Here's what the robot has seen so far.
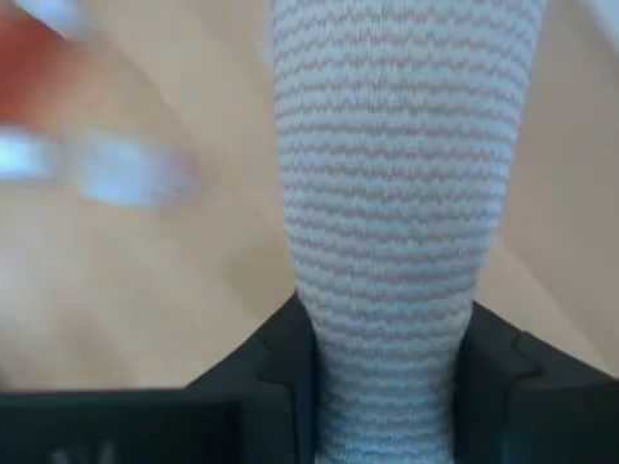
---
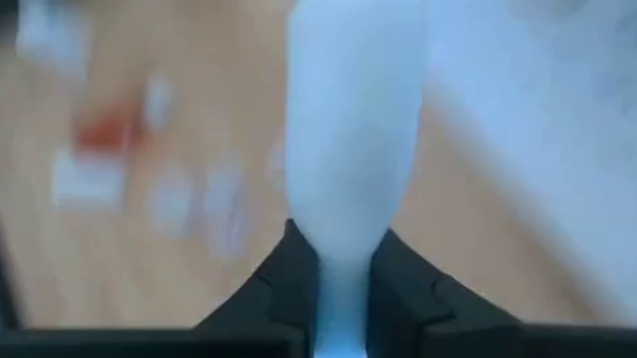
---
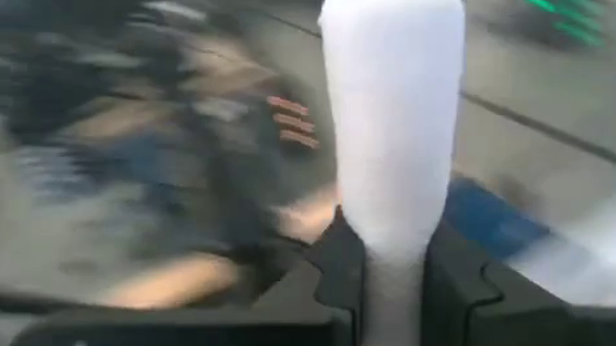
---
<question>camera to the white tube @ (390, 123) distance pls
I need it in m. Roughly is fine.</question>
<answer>It's roughly 0.08 m from the lens.</answer>
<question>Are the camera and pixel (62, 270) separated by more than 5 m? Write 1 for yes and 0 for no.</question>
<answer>0</answer>
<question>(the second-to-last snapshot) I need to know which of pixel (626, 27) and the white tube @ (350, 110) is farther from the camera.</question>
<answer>That's pixel (626, 27).</answer>
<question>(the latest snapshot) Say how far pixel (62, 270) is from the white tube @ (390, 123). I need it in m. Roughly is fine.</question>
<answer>Roughly 2.62 m.</answer>
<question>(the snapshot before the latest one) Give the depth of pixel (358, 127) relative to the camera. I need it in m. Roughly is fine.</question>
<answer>Approximately 0.09 m.</answer>
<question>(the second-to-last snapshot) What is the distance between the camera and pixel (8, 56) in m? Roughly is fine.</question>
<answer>About 0.50 m from the camera.</answer>
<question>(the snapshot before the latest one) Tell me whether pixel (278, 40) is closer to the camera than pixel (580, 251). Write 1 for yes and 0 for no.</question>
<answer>0</answer>
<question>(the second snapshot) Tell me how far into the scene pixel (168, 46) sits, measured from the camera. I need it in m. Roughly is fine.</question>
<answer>It's roughly 0.46 m from the lens.</answer>
